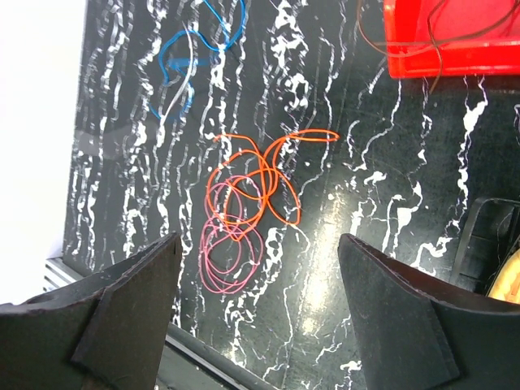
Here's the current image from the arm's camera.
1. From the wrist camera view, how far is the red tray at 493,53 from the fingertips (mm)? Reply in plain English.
Right now, the red tray at 493,53 is 243 mm from the gripper tips.
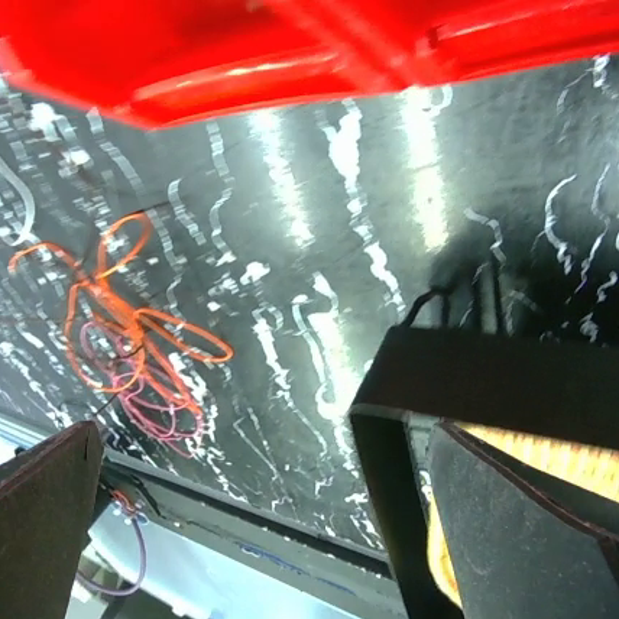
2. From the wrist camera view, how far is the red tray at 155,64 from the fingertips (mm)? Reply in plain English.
Right now, the red tray at 155,64 is 152 mm from the gripper tips.
